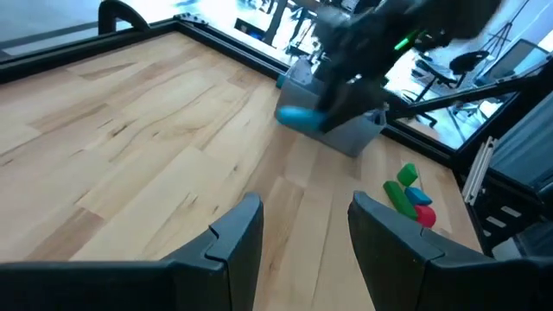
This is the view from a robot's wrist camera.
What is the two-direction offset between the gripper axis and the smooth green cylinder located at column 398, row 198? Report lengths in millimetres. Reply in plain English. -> Aligning the claw with the smooth green cylinder located at column 398, row 198 in the end effector's frame takes 187 mm to the right and 164 mm down.
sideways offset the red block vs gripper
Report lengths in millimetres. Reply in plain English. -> Approximately 227 mm to the right.
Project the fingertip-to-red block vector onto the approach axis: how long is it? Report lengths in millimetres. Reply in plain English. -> Roughly 300 mm ahead of the tips.
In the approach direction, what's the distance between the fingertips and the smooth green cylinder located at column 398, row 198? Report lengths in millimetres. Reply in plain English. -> I'd say 316 mm.
